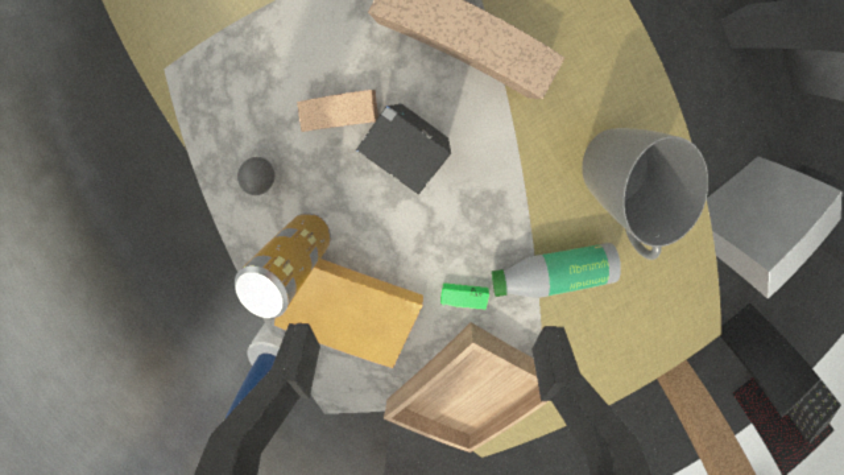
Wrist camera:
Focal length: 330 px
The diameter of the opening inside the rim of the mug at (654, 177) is 96 mm.
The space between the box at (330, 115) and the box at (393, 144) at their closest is 9 mm.
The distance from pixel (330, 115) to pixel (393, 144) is 108 mm.
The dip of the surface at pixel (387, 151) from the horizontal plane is 0 deg.
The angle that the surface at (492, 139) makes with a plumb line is 90 deg.
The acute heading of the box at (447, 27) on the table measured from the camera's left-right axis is 26 deg.
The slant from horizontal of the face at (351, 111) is 0 deg.
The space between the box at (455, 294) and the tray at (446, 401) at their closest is 32 mm.
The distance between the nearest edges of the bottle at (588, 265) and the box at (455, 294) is 8 mm.
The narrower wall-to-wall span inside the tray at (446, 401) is 158 mm.
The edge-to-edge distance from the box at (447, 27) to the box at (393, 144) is 65 mm.
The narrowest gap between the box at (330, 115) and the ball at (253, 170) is 52 mm.
